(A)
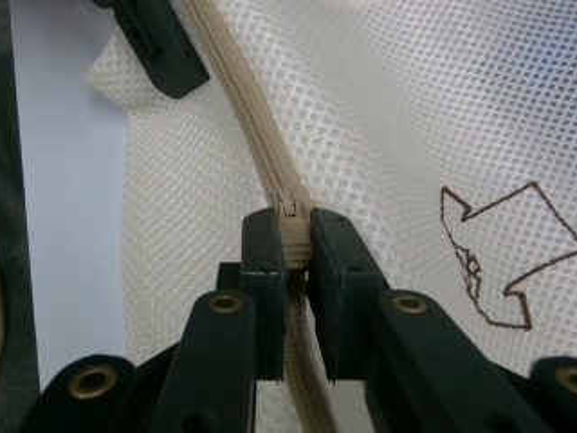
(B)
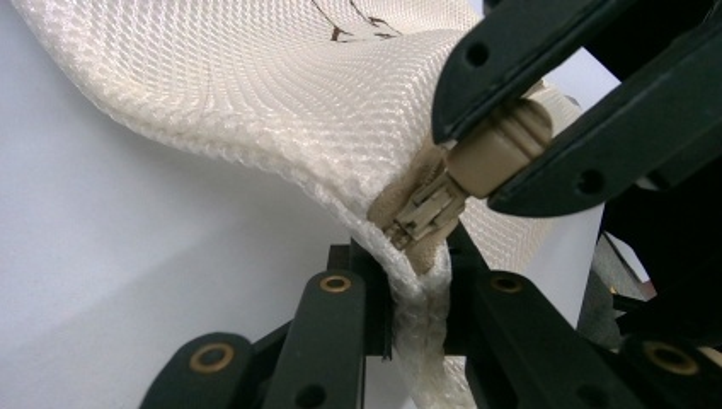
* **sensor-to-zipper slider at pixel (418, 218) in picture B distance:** 6.8 centimeters
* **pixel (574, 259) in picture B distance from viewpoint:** 19.0 centimeters
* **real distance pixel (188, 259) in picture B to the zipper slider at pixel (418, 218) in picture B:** 6.8 centimeters
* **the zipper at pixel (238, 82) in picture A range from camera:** 12.3 centimeters
